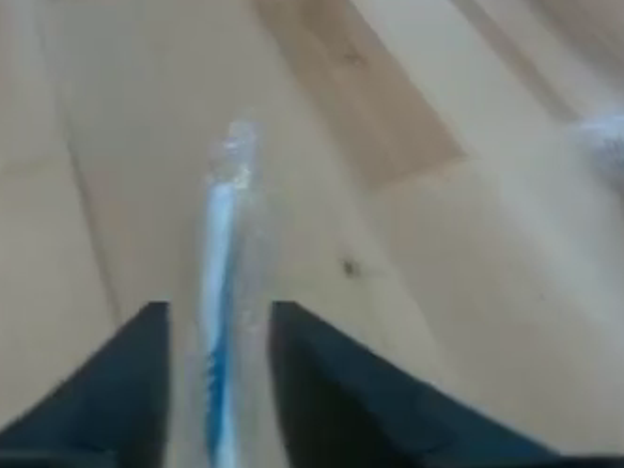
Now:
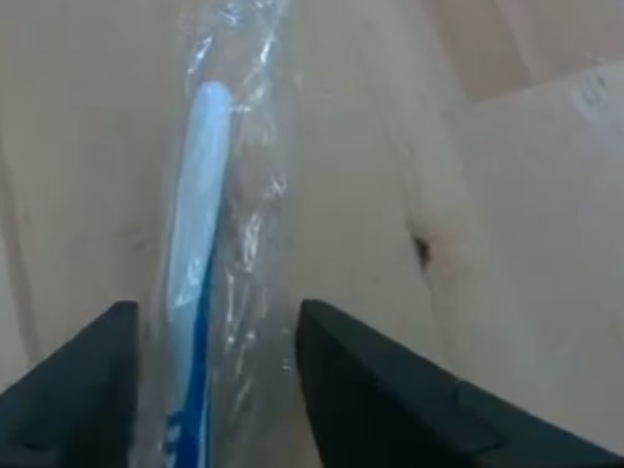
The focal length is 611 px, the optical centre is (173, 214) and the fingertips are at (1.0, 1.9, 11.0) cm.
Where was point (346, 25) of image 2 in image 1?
[293, 149]
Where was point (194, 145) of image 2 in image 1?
[212, 214]
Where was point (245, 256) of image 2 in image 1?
[246, 268]
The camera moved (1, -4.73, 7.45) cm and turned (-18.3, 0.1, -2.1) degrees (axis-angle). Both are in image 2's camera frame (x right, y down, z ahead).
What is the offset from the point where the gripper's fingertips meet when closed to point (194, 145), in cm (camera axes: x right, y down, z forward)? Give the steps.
Match in image 1: (212, 214)
Lens distortion: small
Without the rotation = (212, 214) rotated by (18.3, -0.1, 2.1) degrees = (217, 14)
Disparity in y = 14 - 145 = -131 px
Pixels from centre = 14 - 214 = -200 px
Depth = (focal length * move down - pixels from centre * move ahead) / disparity = (611 * (-4.73) - (-200) * 7.45) / (-131) = (-2890.03 - (-1490)) / (-131) = -1400.03 / (-131) = 10.7 cm
Right of the camera = (x - centre x) * depth / focal length = (194 - 173) * 10.7 / 611 = 0.4 cm
Down from the camera = (y - centre y) * depth / focal length = (145 - 214) * 10.7 / 611 = -1.2 cm
Offset = (right, down, depth) - fingertips = (0.4, -1.2, 10.7) - (1.0, 1.9, 11.0) = (-0.6, -3.1, -0.3) cm
Between the fingers? no
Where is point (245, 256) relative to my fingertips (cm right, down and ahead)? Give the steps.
Match in image 1: (246, 268)
Lens distortion: small
Without the rotation = (246, 268) rotated by (18.3, -0.1, 2.1) degrees = (248, 73)
Disparity in y = 73 - 256 = -183 px
Pixels from centre = 73 - 214 = -141 px
Depth = (focal length * move down - pixels from centre * move ahead) / disparity = (611 * (-4.73) - (-141) * 7.45) / (-183) = (-2890.03 - (-1050.45)) / (-183) = -1839.58 / (-183) = 10.1 cm
Right of the camera = (x - centre x) * depth / focal length = (245 - 173) * 10.1 / 611 = 1.2 cm
Down from the camera = (y - centre y) * depth / focal length = (256 - 214) * 10.1 / 611 = 0.7 cm
Offset = (right, down, depth) - fingertips = (1.2, 0.7, 10.1) - (1.0, 1.9, 11.0) = (0.2, -1.2, -0.9) cm
Between the fingers? maybe
